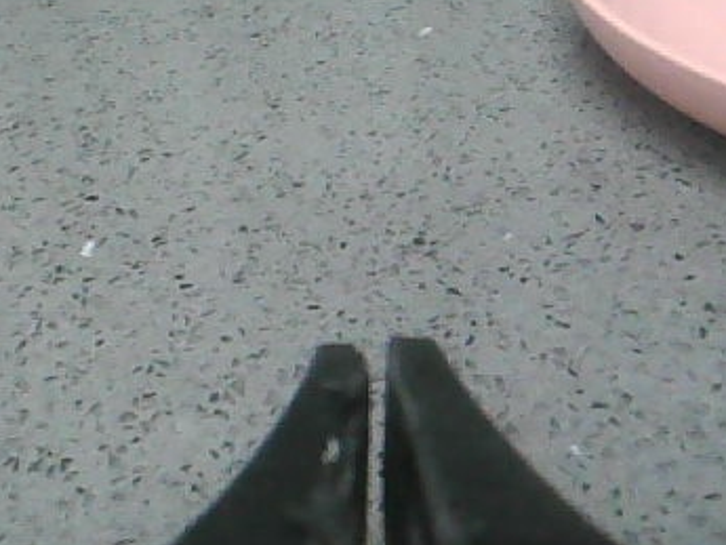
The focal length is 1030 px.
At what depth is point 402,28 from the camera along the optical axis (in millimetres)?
289

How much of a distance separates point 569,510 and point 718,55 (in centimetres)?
21.2

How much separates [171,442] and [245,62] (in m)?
0.132

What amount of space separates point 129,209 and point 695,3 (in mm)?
168

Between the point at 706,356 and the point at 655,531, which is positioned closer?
the point at 655,531

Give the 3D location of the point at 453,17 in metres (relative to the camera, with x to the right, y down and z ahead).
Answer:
(0.026, -0.073, 0.294)

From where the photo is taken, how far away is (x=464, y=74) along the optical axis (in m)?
0.267

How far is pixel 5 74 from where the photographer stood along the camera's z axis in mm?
275

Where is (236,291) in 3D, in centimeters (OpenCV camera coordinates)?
(-2.5, 0.4, 20.4)

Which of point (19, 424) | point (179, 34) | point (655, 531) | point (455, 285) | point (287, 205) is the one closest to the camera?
point (655, 531)

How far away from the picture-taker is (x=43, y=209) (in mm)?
227

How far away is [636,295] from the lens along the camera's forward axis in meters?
0.200

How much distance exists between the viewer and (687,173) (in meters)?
0.230

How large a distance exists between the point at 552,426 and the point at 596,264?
1.72 inches

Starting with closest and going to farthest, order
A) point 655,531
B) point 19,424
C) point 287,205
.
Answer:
point 655,531
point 19,424
point 287,205

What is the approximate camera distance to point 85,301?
0.203m

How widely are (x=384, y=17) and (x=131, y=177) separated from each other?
0.323 ft

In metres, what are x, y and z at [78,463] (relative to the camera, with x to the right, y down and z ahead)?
(-0.046, 0.031, 0.173)

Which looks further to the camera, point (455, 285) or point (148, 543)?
point (455, 285)

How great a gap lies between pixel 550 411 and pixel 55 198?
0.119m

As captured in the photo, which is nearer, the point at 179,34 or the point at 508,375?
the point at 508,375

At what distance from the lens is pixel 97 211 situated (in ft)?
0.740

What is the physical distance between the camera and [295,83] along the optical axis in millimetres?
267
